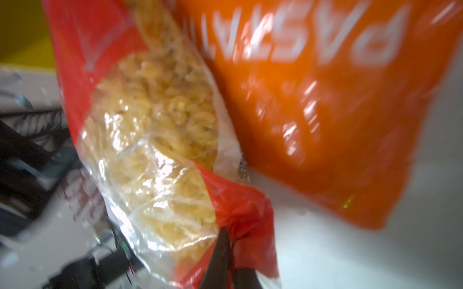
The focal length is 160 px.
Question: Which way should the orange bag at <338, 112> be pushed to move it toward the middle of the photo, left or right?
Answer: left

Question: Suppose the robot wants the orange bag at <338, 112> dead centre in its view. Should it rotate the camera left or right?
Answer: right

